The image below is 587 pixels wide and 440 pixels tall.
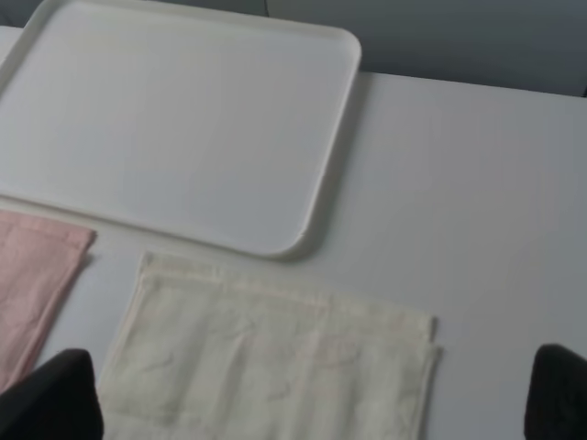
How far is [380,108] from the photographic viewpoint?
0.554m

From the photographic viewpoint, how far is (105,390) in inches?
17.64

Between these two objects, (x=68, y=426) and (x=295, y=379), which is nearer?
(x=68, y=426)

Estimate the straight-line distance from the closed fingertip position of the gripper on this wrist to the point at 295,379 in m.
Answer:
0.331

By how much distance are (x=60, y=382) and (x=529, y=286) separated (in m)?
0.421

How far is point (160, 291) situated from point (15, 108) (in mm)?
274

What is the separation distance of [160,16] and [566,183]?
0.459 meters

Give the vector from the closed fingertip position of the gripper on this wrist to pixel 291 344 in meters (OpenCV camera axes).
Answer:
(-0.006, 0.069, 0.331)

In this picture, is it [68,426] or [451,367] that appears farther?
[451,367]

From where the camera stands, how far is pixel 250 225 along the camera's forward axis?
0.507m

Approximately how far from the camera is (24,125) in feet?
1.907

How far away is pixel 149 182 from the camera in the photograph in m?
0.537

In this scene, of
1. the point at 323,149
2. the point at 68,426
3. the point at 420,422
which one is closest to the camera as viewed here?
the point at 68,426

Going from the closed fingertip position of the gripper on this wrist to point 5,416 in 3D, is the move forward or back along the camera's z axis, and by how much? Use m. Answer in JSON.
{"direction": "back", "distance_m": 0.029}

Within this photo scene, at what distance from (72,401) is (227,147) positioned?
0.449 meters

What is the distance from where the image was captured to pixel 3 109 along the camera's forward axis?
592 mm

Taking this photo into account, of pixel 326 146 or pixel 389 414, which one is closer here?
pixel 389 414

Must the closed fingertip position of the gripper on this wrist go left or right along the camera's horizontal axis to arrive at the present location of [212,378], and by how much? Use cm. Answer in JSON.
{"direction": "left", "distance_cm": 6.8}

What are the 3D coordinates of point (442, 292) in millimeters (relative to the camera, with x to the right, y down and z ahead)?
(121, 58, 462)

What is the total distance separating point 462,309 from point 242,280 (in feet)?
0.603

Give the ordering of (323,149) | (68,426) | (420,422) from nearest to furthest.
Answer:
(68,426), (420,422), (323,149)

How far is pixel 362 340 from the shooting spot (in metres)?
0.448

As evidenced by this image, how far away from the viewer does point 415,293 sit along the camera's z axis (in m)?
0.464

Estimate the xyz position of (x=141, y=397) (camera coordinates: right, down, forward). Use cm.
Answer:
(-12.1, 13.8, 44.2)

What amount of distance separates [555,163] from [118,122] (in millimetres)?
422

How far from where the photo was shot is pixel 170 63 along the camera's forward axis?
60.2cm

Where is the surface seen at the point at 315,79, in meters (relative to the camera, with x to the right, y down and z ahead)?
(0.021, -0.147, 0.575)
